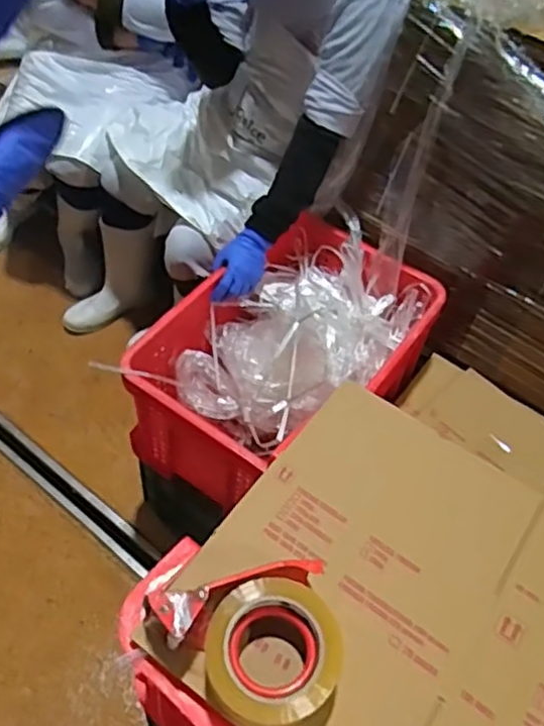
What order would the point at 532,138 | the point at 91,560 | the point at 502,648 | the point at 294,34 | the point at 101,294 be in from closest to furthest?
the point at 502,648 < the point at 532,138 < the point at 294,34 < the point at 91,560 < the point at 101,294

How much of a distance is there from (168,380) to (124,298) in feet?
2.062

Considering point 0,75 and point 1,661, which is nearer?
point 1,661

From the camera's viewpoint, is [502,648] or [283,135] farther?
[283,135]

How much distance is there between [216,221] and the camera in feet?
4.680

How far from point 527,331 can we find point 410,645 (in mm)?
801

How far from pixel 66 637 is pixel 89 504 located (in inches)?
11.67

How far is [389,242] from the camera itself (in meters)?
1.295

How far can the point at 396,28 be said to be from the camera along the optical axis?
1.127 meters

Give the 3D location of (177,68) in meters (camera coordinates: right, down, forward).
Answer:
(-0.238, -0.738, 1.730)

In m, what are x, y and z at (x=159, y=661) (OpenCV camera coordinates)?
(-0.100, 0.266, 0.597)

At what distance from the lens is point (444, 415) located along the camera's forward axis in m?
1.338

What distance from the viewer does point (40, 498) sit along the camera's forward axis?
1.541 m

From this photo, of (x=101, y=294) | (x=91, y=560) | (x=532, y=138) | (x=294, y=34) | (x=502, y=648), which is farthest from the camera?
(x=101, y=294)

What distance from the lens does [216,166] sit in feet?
4.900

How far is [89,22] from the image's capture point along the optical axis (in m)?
1.642

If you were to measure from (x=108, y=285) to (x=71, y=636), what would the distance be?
2.900ft

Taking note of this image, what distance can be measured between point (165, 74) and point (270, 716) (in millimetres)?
1556

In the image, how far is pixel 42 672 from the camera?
131.4 centimetres

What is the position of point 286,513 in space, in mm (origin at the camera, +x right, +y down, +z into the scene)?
(14, 153, 687)

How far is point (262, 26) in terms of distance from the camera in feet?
4.244

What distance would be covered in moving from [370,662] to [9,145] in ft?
1.757
